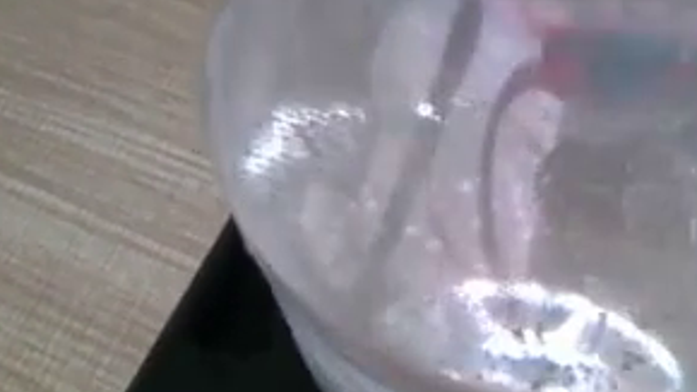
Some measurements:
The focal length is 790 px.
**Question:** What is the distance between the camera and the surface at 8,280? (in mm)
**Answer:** 226

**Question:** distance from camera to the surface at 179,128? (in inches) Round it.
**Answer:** 9

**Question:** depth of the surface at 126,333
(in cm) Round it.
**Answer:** 22

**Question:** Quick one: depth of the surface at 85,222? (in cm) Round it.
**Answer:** 23

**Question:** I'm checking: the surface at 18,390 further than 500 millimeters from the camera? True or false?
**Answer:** false

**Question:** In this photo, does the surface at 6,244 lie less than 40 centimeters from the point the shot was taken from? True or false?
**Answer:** true

